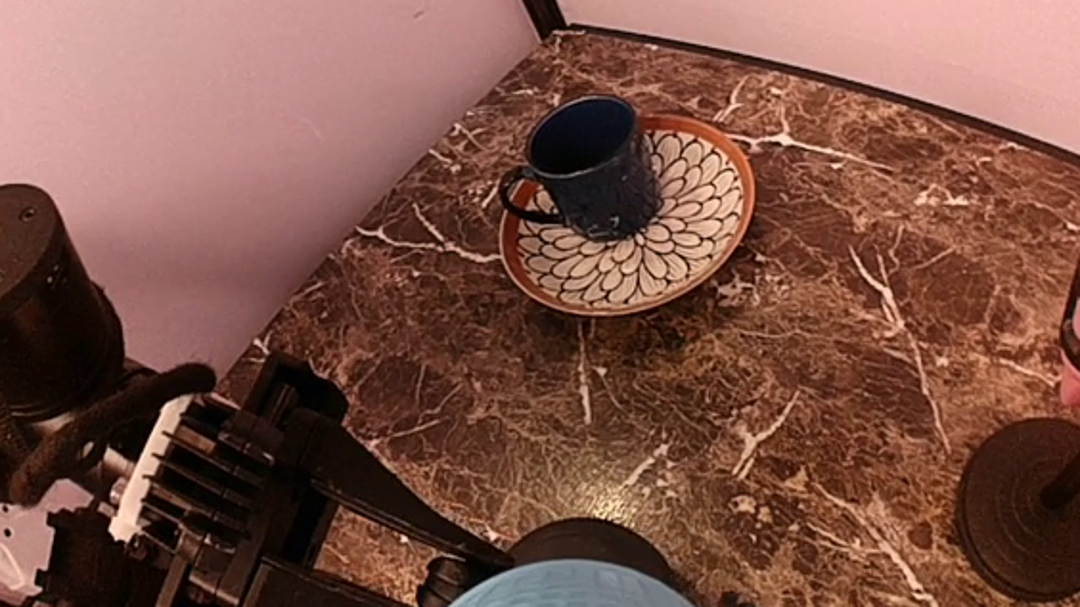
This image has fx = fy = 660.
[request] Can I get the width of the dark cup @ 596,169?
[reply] Close to 104 mm.
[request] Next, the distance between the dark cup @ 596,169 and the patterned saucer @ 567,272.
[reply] approx 96 mm
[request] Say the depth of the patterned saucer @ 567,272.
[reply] About 516 mm.
